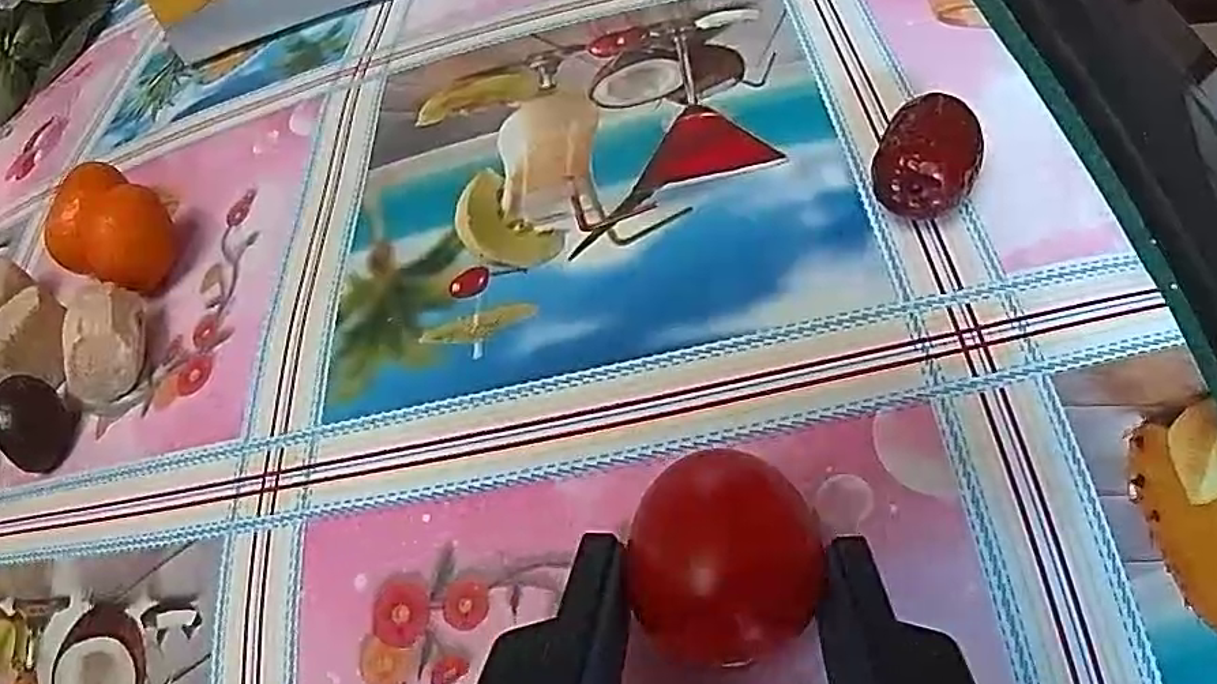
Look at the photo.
With the gripper opened to 4 cm, will the smooth round red tomato fit between the fingers? True or false?
Answer: True.
the depth at the smooth round red tomato? Report lengths in centimeters.
Answer: Approximately 10.9 cm.
